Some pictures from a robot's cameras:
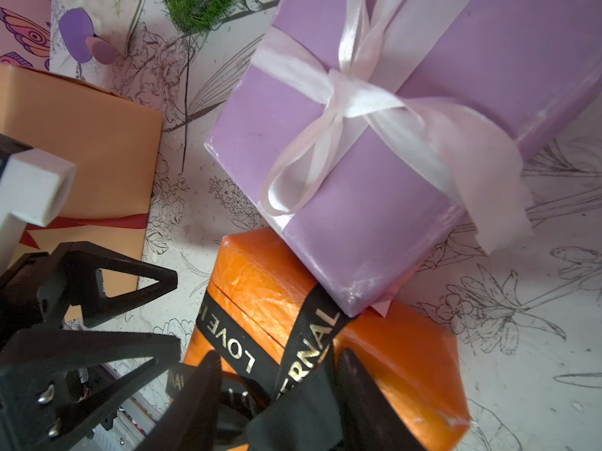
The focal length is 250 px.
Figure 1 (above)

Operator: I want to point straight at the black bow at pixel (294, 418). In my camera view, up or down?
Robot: down
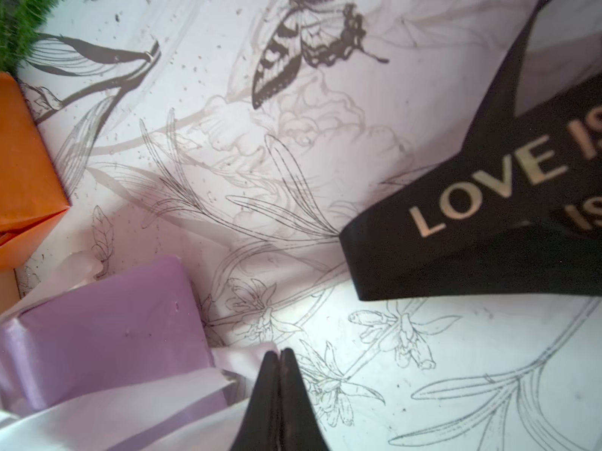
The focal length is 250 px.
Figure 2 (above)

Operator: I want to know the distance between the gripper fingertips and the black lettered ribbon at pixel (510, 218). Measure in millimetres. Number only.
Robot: 88
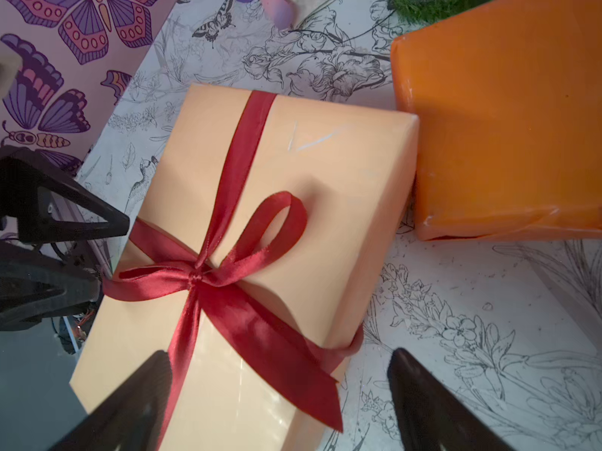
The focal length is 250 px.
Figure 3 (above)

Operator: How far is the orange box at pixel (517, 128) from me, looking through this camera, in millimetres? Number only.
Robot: 144
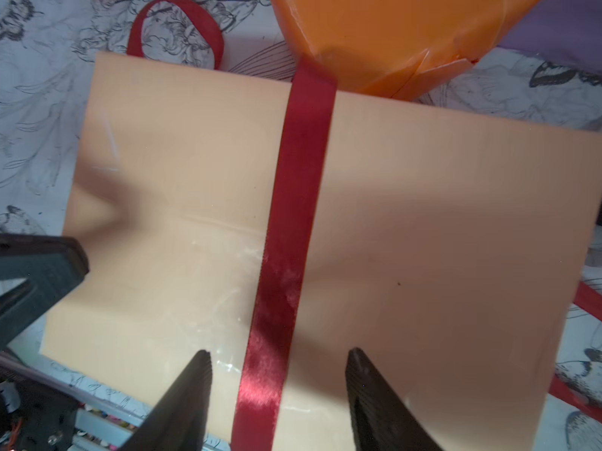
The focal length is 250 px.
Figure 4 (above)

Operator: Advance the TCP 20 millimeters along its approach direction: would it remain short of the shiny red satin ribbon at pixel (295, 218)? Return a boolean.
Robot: true
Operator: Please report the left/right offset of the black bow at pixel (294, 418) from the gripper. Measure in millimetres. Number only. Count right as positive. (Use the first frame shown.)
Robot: 6
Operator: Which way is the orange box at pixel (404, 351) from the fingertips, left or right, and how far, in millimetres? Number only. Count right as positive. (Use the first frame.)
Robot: 56
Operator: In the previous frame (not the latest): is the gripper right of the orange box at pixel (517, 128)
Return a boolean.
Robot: false
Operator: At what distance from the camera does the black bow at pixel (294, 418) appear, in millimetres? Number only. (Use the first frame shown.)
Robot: 108
